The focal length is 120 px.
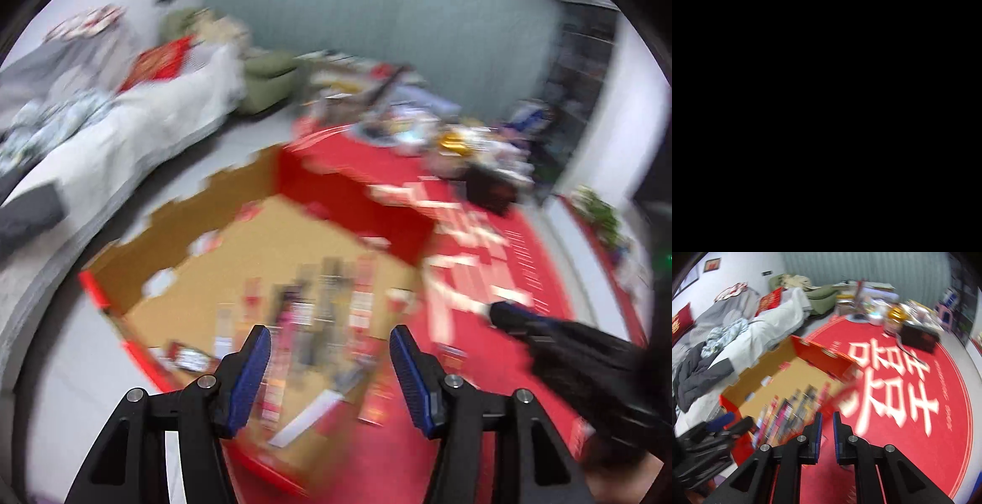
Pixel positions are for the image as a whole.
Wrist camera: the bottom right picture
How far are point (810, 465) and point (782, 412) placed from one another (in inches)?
5.58

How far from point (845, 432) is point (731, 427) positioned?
0.410 feet

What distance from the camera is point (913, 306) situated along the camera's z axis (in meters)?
0.29

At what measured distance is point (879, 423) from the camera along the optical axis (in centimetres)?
22.3

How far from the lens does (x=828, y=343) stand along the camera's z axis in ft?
1.41

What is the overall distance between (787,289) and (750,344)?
131.4 centimetres

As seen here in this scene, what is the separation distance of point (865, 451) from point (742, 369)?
97.2cm

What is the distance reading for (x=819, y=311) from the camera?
1512mm

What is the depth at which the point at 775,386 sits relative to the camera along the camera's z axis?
1.093 ft

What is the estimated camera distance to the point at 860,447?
0.227 ft

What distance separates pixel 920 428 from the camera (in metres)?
0.19

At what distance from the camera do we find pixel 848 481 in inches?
6.37

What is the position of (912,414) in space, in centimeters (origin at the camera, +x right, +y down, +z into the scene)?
(19.2, 6.8, 21.5)

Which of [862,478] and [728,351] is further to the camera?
[728,351]

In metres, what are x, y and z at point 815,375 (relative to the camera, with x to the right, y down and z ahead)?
(-0.035, -0.024, 0.330)

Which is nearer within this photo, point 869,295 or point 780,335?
point 869,295

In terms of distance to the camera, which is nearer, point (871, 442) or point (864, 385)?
point (871, 442)
